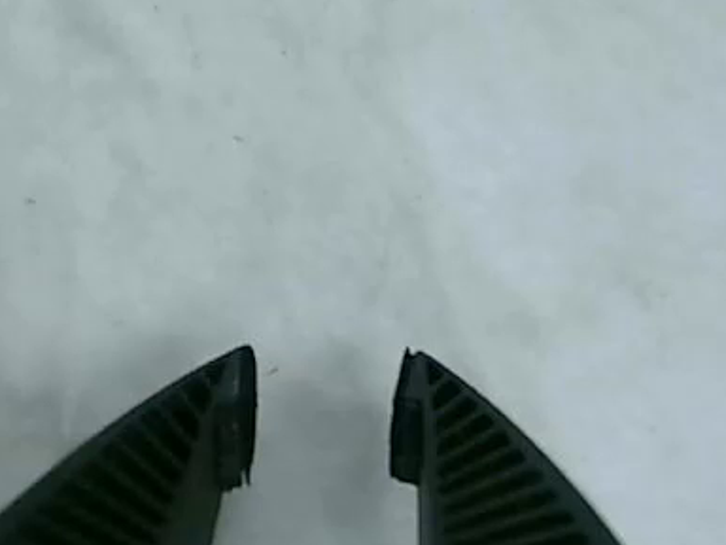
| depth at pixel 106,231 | 14cm |
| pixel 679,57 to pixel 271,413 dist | 9cm |
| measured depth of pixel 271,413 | 14cm |
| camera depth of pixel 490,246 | 15cm |
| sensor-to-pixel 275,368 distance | 14cm |
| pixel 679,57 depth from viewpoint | 15cm |
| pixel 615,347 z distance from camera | 15cm |
